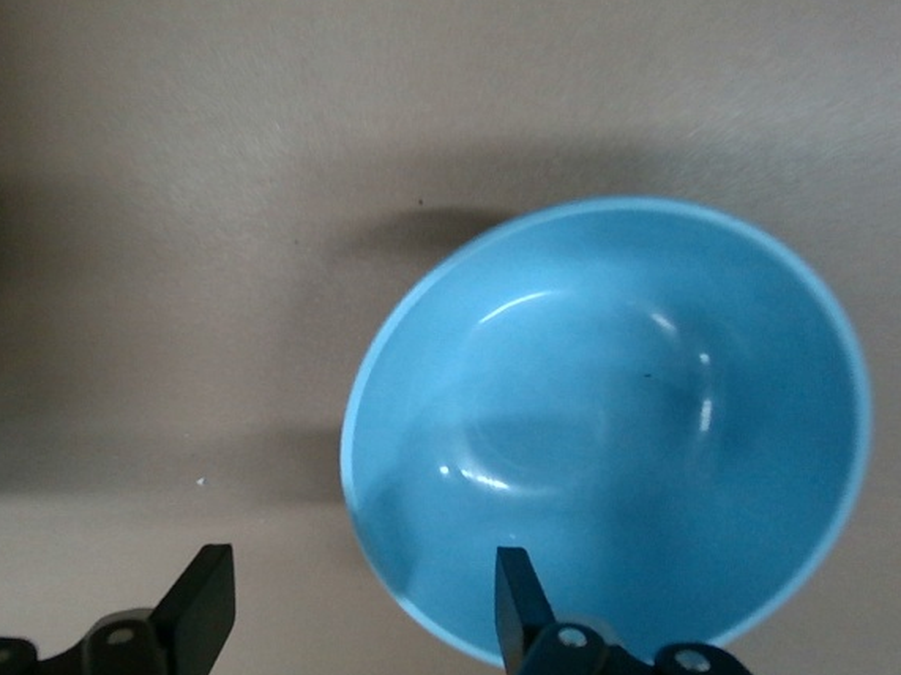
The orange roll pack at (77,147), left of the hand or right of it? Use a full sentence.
This image doesn't seem to have an orange roll pack in it.
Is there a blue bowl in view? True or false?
True.
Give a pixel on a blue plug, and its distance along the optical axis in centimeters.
I don't see the blue plug anywhere in the frame.
